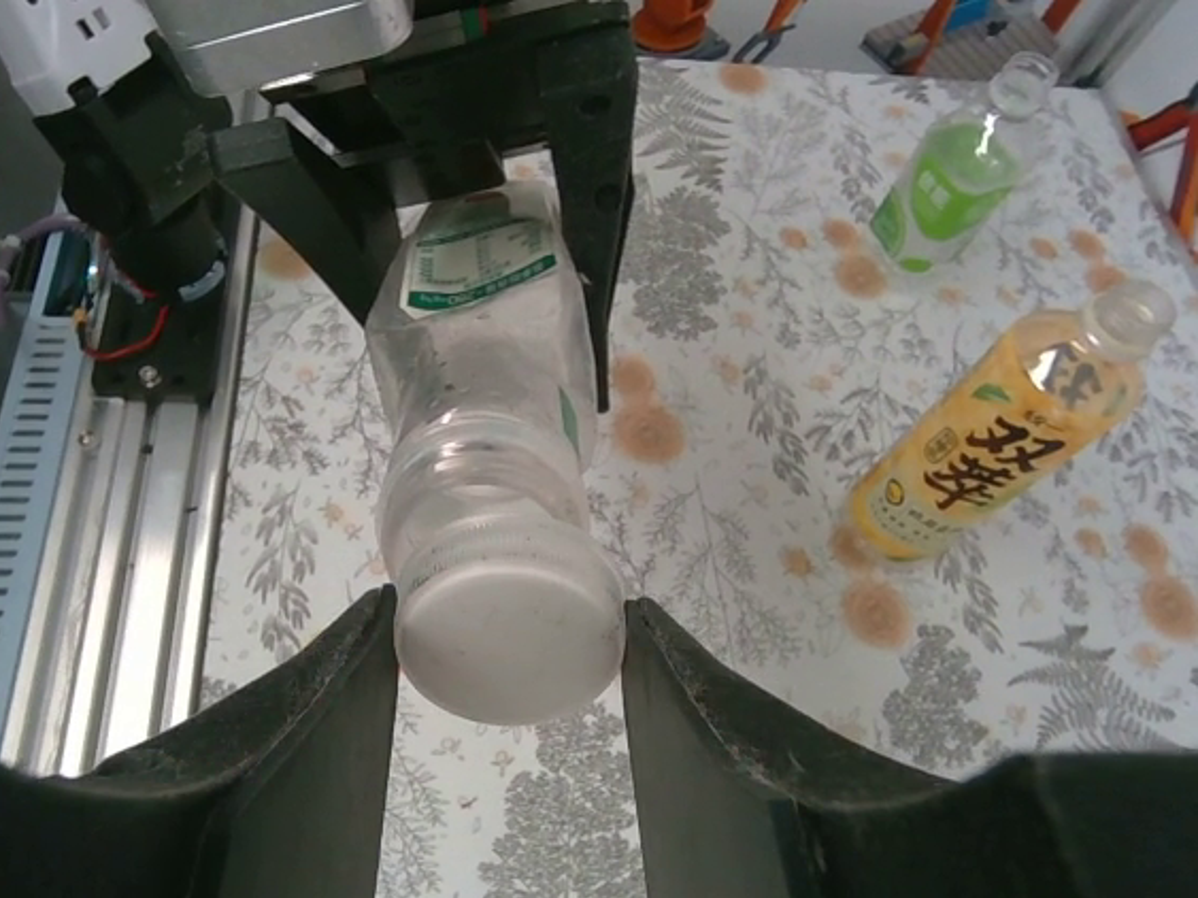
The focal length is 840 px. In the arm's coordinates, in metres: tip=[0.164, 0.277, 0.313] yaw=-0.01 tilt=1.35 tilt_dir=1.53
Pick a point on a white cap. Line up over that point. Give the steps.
White cap: at (501, 641)
Going straight down, the gripper lands at: (511, 614)
Offset right in the image ≈ -0.003 m
Offset up in the image ≈ -0.008 m
Image right, in the arm's axes = (cos(yaw), sin(yaw)) = (cos(-0.01), sin(-0.01)) = (1.000, -0.010)
Image up, in the arm's axes = (-sin(yaw), cos(yaw)) = (0.010, 1.000)
Move = offset right × image right + offset up × image up = -0.003 × (1.000, -0.010) + (-0.008) × (0.010, 1.000) = (-0.003, -0.008) m
Goal = tip + move = (0.164, 0.277) + (-0.003, -0.008) = (0.161, 0.269) m
Distance to move = √((-0.003)² + (-0.008)²) = 0.009 m
Lined up to begin with (within 0.02 m)? 0.009 < 0.02, so yes
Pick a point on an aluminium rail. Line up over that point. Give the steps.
Aluminium rail: at (73, 535)
Going straight down, the gripper lands at: (511, 614)
Offset right in the image ≈ -0.211 m
Offset up in the image ≈ 0.147 m
Image right, in the arm's axes = (cos(yaw), sin(yaw)) = (cos(-0.01), sin(-0.01)) = (1.000, -0.010)
Image up, in the arm's axes = (-sin(yaw), cos(yaw)) = (0.010, 1.000)
Move = offset right × image right + offset up × image up = -0.211 × (1.000, -0.010) + 0.147 × (0.010, 1.000) = (-0.210, 0.149) m
Goal = tip + move = (0.164, 0.277) + (-0.210, 0.149) = (-0.046, 0.426) m
Distance to move = √((-0.210)² + 0.149²) = 0.257 m
Lined up to begin with (within 0.02 m)? 0.257 ≥ 0.02, so no
